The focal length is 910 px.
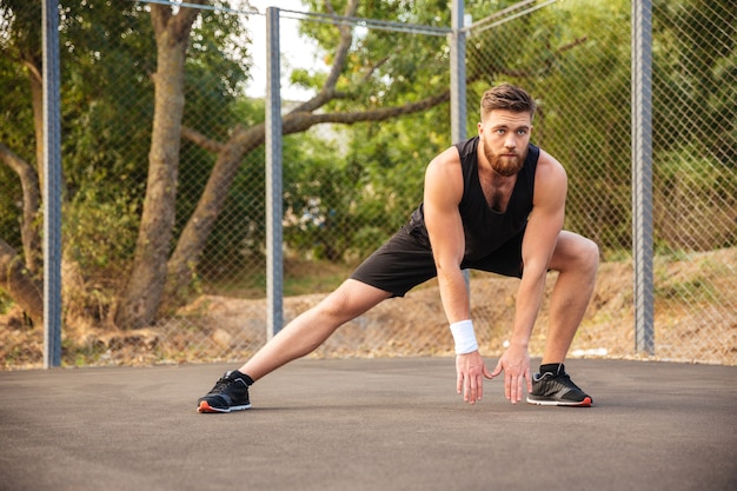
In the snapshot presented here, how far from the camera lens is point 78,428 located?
10.1 ft

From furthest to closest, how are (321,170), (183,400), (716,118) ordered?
(321,170)
(716,118)
(183,400)

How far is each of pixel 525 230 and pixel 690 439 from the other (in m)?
0.98

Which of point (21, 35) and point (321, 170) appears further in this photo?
point (321, 170)

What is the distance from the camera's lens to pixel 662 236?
7.29 metres

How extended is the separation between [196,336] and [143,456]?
16.5 feet

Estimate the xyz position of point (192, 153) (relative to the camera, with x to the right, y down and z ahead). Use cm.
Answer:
(-167, -87, 857)

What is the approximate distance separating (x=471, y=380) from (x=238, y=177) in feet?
19.3

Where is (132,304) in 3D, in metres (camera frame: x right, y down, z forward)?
(-1.93, 0.48, 7.40)

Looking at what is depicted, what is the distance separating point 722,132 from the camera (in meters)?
6.26

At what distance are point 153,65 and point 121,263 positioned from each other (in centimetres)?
206

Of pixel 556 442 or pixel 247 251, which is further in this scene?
pixel 247 251

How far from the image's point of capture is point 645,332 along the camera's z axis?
5.64 metres

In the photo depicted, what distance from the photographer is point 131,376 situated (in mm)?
5168

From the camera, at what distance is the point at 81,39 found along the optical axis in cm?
796

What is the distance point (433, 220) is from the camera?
10.3 feet

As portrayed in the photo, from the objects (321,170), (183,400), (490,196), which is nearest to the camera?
(490,196)

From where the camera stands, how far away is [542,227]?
3.20 m

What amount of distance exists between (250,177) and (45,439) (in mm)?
5947

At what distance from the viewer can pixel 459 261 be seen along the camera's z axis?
125 inches

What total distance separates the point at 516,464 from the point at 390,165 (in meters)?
8.13

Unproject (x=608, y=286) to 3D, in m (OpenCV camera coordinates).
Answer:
(2.09, 0.36, 7.91)

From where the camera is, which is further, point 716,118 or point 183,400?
point 716,118
